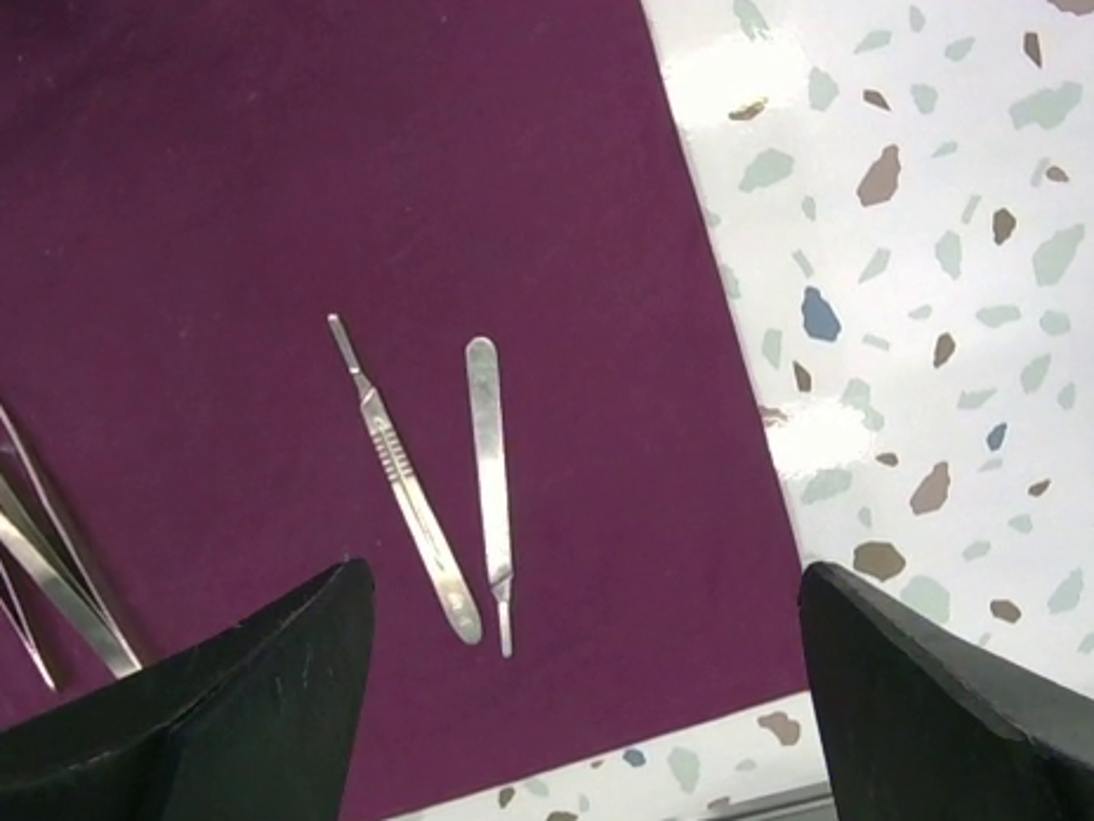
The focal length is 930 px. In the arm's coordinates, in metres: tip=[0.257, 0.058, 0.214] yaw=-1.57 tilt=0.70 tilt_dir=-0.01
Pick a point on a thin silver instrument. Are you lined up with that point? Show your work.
Thin silver instrument: pixel (458, 602)
Where the gripper would land if lowered vertically: (585, 426)
Offset right in the image ≈ -0.050 m
Offset up in the image ≈ -0.069 m
Image right, in the arm's axes = (cos(yaw), sin(yaw)) = (cos(-1.57), sin(-1.57)) = (0.001, -1.000)
Image up, in the arm's axes = (-sin(yaw), cos(yaw)) = (1.000, 0.001)
Move = offset right * image right + offset up * image up = -0.050 * (0.001, -1.000) + (-0.069) * (1.000, 0.001) = (-0.069, 0.050) m
Target = tip + move = (0.257, 0.058) + (-0.069, 0.050) = (0.188, 0.108) m
Distance to move = sqrt((-0.069)^2 + 0.050^2) = 0.085 m
Lined up (within 0.02 m)? 0.085 >= 0.02, so no
